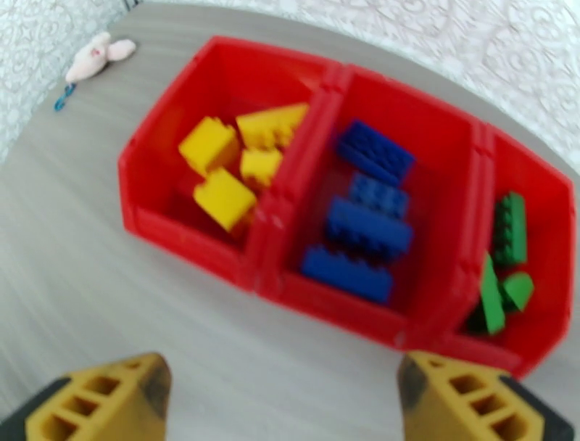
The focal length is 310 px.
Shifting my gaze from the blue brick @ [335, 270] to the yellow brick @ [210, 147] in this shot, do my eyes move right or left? Left.
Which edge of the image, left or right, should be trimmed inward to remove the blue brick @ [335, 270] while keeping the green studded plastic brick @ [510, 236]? Left.
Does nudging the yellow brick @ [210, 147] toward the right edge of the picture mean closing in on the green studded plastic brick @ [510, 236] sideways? Yes.
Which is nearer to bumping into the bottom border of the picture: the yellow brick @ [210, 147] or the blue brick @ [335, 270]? The blue brick.
